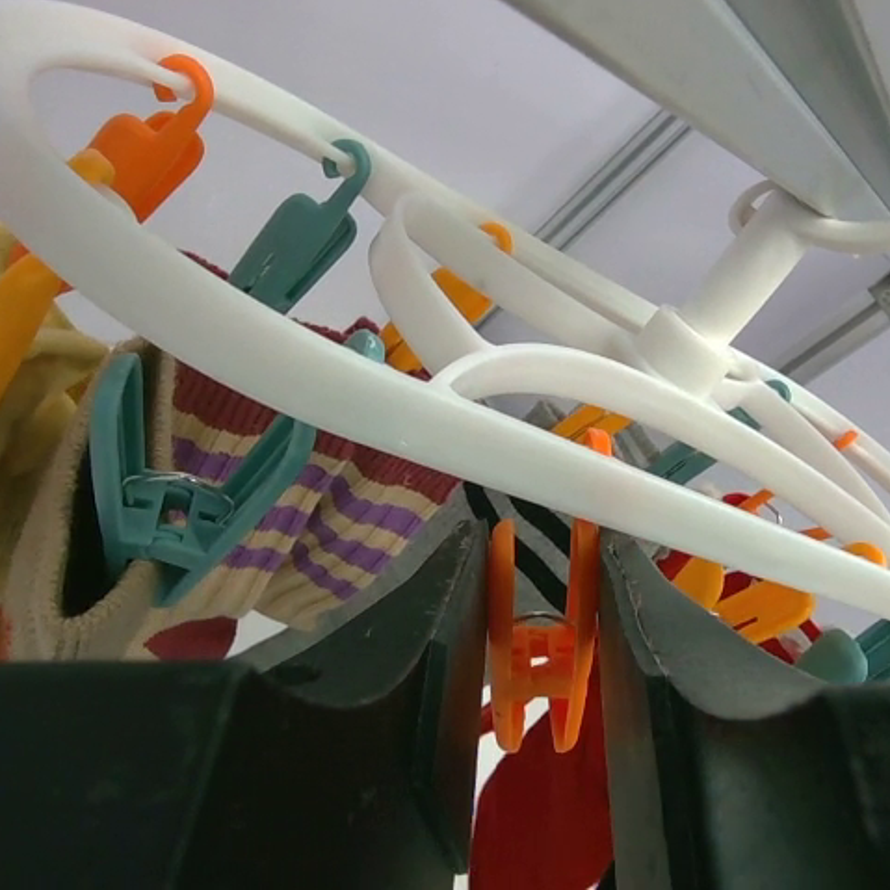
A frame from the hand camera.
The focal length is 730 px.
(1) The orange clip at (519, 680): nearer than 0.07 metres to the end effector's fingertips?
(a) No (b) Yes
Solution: (b)
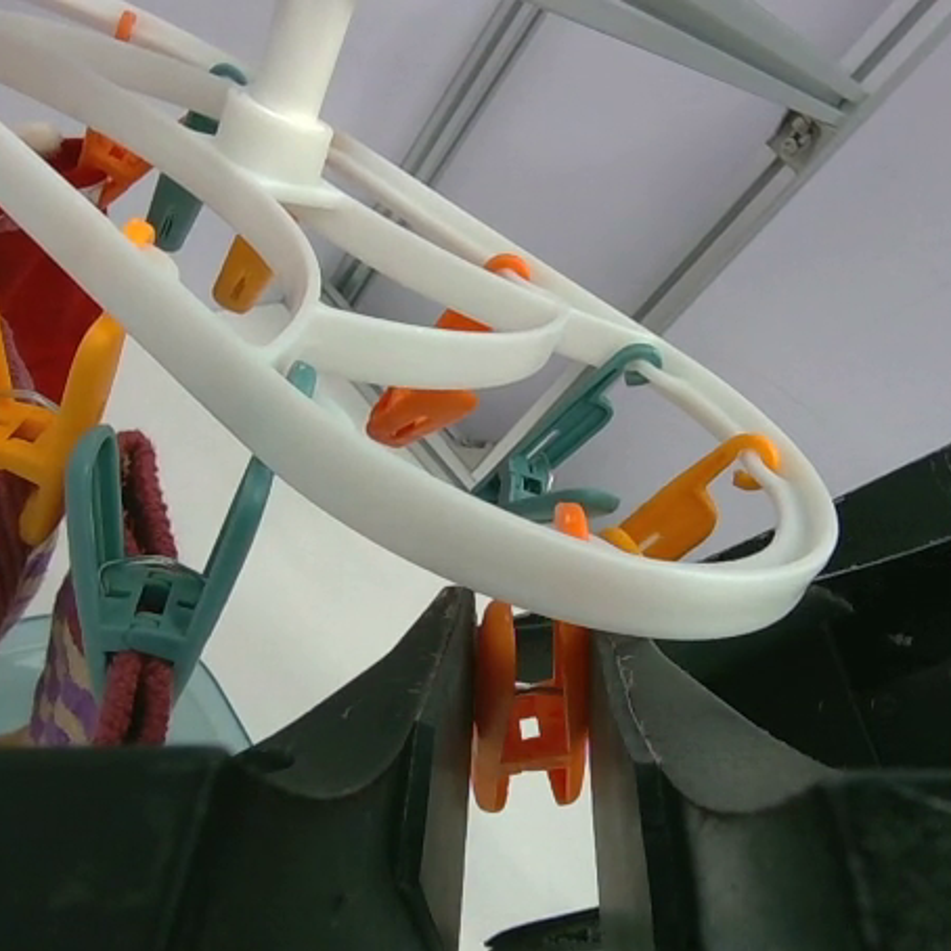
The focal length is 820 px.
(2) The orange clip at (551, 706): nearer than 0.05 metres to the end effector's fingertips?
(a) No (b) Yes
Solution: (b)
